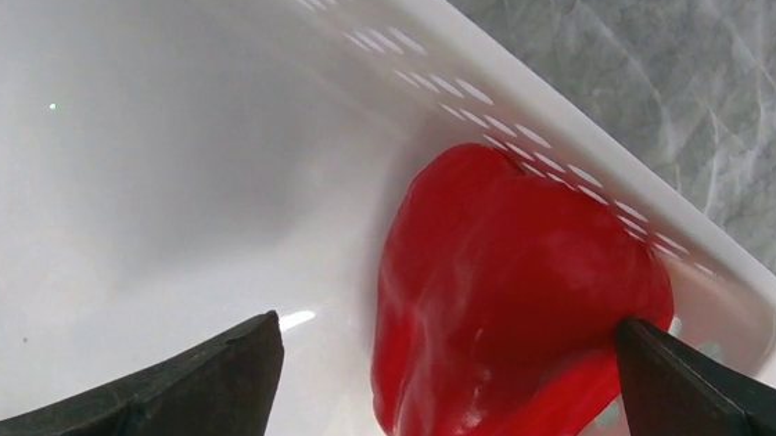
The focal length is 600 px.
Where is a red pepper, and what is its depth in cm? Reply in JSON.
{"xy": [516, 269], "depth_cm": 13.7}
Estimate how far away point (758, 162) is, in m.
0.225
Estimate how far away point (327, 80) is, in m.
0.163
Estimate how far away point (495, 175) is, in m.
0.152
